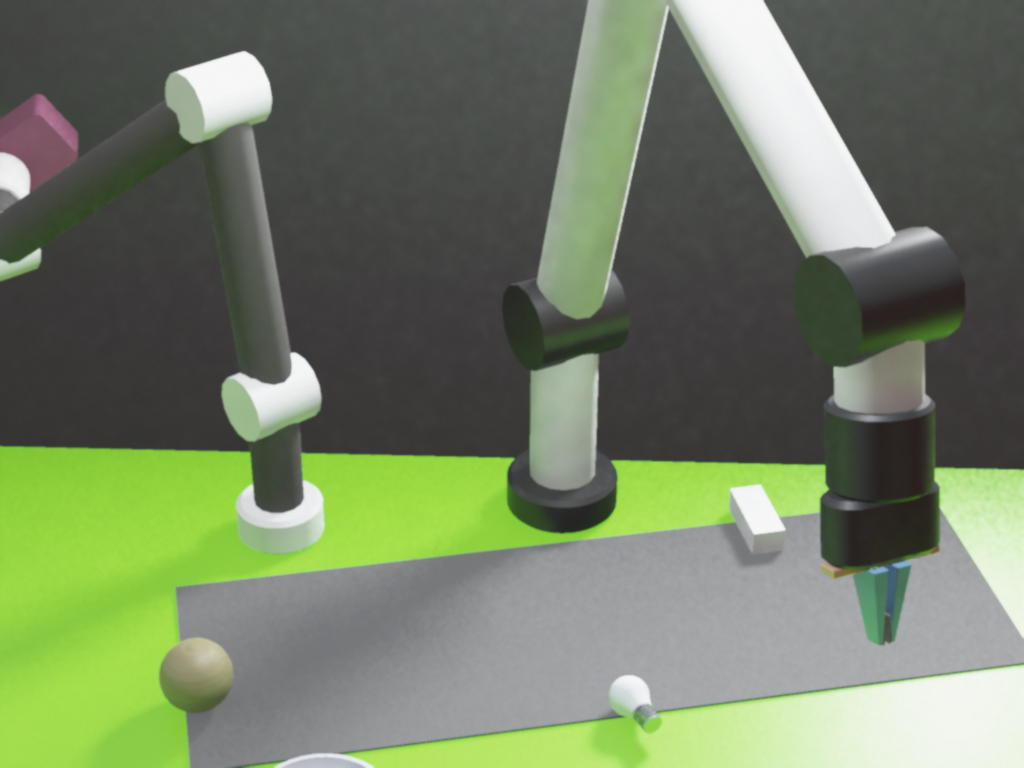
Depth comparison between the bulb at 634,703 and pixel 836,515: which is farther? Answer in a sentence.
Of the pair the bulb at 634,703 and pixel 836,515, the one farther out is the bulb at 634,703.
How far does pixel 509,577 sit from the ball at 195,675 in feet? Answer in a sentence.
The Euclidean distance from the ball at 195,675 to pixel 509,577 measures 1.0 feet.
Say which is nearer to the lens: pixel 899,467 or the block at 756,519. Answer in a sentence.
Of pixel 899,467 and the block at 756,519, the one in front from the camera's view is pixel 899,467.
